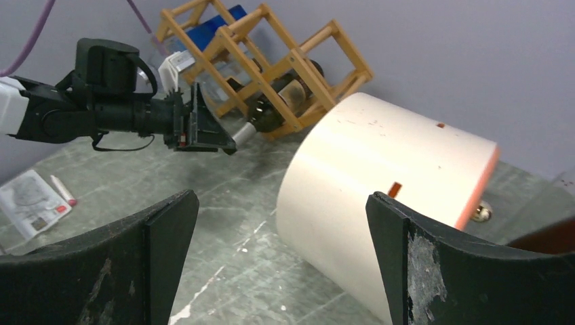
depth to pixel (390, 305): 11.6 centimeters
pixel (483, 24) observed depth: 47.6 centimeters
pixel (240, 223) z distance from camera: 52.4 centimeters
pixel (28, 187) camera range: 59.4 centimeters
